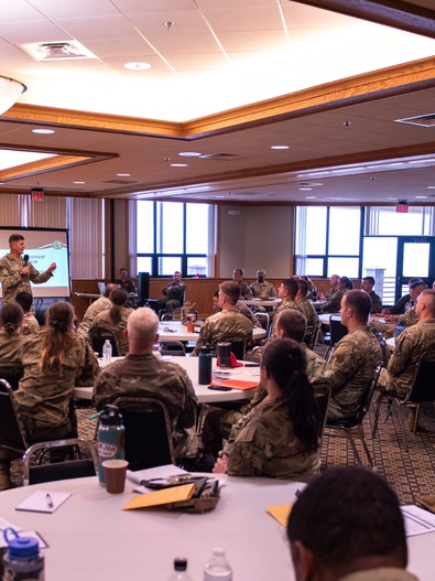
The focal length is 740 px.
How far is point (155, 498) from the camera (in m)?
2.68
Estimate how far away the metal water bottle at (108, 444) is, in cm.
306.6
